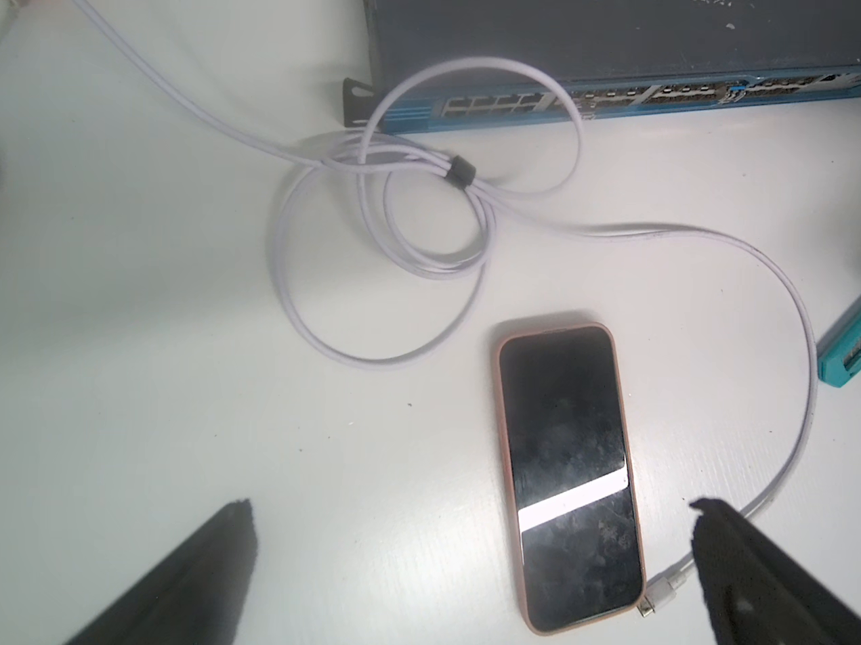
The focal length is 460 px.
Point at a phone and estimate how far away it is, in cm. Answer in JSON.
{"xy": [575, 524], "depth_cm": 25.1}
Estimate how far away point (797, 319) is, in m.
0.317
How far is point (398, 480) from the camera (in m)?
0.240
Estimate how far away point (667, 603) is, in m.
0.268
